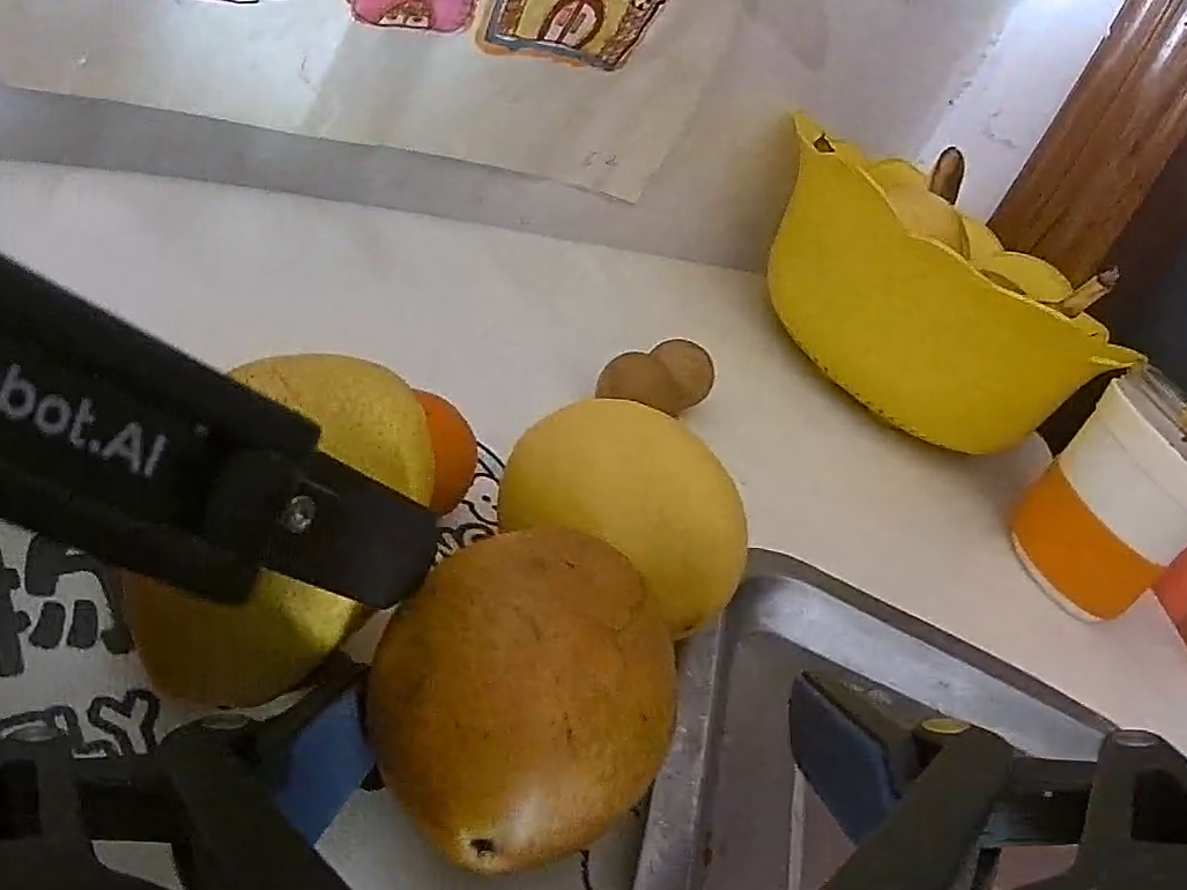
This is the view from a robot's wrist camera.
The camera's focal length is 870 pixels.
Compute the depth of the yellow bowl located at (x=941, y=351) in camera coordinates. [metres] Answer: ~0.351 metres
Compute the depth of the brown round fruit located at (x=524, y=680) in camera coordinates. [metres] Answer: ~0.116 metres
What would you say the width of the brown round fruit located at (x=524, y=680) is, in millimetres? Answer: ~48 millimetres
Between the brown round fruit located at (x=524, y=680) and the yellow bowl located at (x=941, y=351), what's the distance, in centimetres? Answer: ~29.7 centimetres
